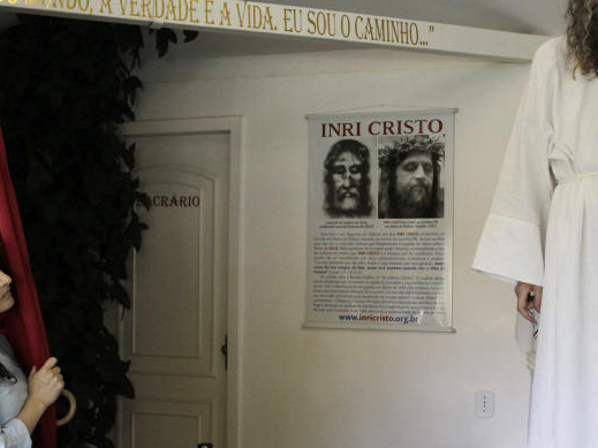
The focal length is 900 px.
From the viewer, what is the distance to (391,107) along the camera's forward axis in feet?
14.3

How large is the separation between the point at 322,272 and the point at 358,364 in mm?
483

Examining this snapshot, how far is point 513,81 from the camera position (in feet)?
13.5

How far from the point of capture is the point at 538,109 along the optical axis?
2.55 meters

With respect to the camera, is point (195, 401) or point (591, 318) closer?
point (591, 318)

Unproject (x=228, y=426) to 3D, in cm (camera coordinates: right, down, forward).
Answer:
(-35, 103, 457)

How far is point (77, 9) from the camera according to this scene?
3.23m

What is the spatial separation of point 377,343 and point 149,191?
1.52 m

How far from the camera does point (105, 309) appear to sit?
4.90m

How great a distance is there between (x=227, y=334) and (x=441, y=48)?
186 cm

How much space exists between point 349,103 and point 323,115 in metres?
0.15

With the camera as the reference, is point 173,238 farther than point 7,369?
Yes

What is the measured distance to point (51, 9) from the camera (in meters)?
3.20

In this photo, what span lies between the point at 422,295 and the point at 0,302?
227 centimetres

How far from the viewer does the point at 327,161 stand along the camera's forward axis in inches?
175

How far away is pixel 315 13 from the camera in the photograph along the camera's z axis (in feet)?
11.4

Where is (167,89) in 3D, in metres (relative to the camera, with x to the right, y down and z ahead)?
(-0.69, -0.71, 4.84)

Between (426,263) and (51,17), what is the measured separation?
84.0 inches

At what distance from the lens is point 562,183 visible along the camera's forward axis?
8.21 feet

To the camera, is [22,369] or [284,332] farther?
[284,332]

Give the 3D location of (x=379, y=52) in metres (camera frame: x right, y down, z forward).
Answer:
(0.39, -0.82, 4.36)
